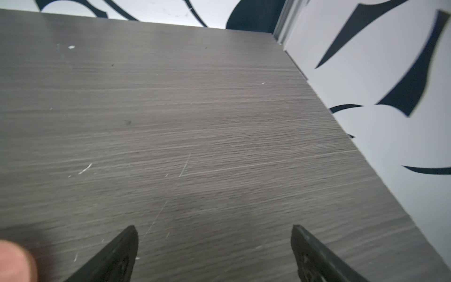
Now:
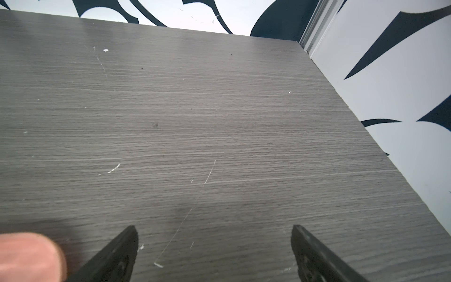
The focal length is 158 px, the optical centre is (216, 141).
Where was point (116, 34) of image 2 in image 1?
[82, 30]
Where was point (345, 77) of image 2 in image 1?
[316, 67]
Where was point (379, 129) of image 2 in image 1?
[345, 114]
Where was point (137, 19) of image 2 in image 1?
[105, 13]
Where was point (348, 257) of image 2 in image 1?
[314, 230]
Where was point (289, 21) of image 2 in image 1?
[263, 13]
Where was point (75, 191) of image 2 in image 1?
[43, 194]
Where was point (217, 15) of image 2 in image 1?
[190, 8]
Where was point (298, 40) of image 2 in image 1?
[272, 32]
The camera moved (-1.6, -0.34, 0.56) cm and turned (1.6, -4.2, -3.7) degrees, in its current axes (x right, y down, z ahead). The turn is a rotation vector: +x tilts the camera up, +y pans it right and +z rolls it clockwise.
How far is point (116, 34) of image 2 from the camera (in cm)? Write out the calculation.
Same point in image 1: (82, 30)
Lens distortion: small, but non-square pixels can throw off triangulation
Estimated depth ~ 29.5 cm
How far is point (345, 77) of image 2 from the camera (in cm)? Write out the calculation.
Same point in image 1: (316, 67)
Lens distortion: small
Without the rotation = (316, 67) rotated by (-1.6, 4.2, 3.7) degrees = (336, 76)
Parallax in x = 336 - 345 = -9 px, too small to triangulate
Estimated depth ~ 34.0 cm
